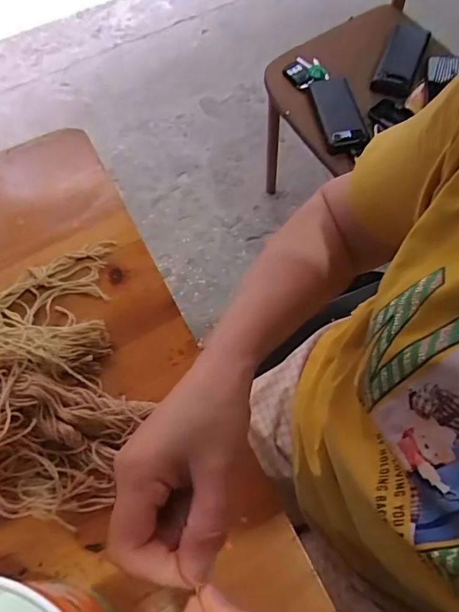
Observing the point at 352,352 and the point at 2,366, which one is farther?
the point at 352,352

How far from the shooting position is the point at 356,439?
38.0 centimetres

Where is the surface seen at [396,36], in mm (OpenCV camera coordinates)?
(317, -512, 908)

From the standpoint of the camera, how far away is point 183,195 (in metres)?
1.27

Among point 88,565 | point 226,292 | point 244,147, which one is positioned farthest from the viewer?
point 244,147

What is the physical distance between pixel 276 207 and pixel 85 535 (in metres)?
1.04

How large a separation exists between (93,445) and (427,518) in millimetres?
239

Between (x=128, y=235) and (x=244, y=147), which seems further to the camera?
(x=244, y=147)

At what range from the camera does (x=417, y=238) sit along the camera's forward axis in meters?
0.29

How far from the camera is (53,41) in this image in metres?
1.50

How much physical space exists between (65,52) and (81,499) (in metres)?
1.52

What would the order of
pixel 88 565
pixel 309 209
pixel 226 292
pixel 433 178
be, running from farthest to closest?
1. pixel 226 292
2. pixel 309 209
3. pixel 88 565
4. pixel 433 178

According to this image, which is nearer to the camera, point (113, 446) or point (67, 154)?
point (113, 446)

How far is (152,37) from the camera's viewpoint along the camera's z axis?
1.51 metres

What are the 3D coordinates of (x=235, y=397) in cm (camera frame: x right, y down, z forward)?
(0.4, 5.2, 27.0)

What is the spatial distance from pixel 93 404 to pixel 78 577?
4.82 inches

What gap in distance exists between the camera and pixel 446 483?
27.4cm

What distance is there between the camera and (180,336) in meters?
0.41

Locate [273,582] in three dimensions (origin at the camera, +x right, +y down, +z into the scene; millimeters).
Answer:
(31, 198, 342)

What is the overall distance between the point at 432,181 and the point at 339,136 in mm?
574

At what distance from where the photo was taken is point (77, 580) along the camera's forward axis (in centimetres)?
34.5

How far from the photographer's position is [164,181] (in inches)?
51.03

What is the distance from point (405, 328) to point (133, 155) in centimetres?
124.7
